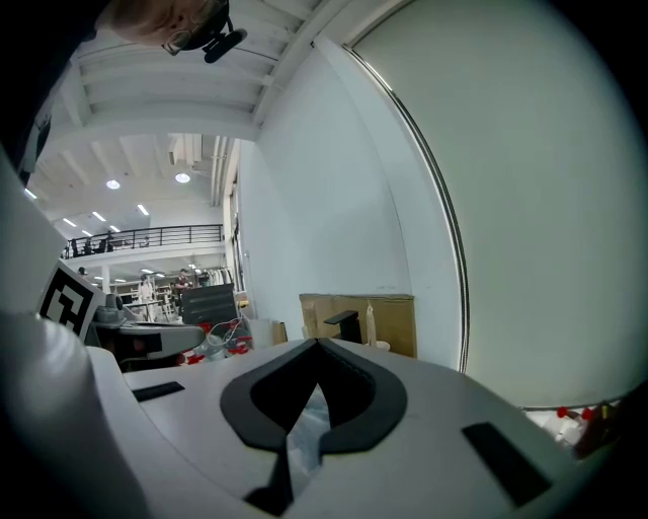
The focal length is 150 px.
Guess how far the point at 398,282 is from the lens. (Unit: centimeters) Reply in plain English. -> Looks like 39.7 cm.
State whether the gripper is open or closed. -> The gripper's black fingers look closed, with their tips meeting.
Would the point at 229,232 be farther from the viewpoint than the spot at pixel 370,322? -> Yes
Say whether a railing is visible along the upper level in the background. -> Yes, a dark railing.
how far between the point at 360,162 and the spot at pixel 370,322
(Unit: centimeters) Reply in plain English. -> Looks like 48.9 cm.
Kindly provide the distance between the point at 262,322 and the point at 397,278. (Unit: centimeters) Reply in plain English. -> They're about 115.0 cm apart.
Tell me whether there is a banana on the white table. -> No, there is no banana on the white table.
